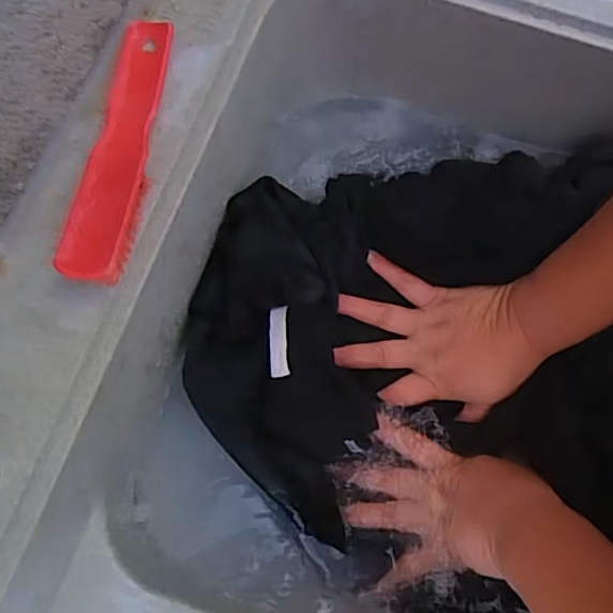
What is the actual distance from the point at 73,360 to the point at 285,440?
0.176 meters

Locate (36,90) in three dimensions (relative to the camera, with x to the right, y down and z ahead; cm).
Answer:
(-15.3, -12.2, 34.0)

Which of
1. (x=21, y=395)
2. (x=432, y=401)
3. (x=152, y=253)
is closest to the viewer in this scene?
(x=21, y=395)

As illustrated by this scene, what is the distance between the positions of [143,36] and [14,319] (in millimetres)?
200

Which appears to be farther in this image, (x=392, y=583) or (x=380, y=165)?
(x=380, y=165)

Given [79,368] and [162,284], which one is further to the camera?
[162,284]

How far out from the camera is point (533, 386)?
1.635ft

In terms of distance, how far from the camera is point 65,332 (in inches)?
13.37

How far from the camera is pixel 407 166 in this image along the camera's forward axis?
527 mm

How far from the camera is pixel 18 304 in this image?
0.341m

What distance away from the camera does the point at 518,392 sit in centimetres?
49.6

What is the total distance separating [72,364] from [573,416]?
38.4 cm

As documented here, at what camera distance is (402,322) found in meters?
0.515

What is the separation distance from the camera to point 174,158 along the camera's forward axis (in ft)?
1.229

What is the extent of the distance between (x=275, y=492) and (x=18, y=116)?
289 mm

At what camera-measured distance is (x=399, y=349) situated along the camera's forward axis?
511 mm

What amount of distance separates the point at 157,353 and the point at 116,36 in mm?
209

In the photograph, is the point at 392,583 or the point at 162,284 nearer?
the point at 162,284

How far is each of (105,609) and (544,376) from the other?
37.1 cm

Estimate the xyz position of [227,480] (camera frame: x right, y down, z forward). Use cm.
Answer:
(-5.9, 13.1, 45.1)

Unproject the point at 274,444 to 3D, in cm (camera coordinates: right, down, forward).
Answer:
(-2.3, 10.2, 44.3)

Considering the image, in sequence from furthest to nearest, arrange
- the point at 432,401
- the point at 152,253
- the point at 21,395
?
the point at 432,401 > the point at 152,253 > the point at 21,395

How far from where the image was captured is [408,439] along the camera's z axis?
1.606 ft
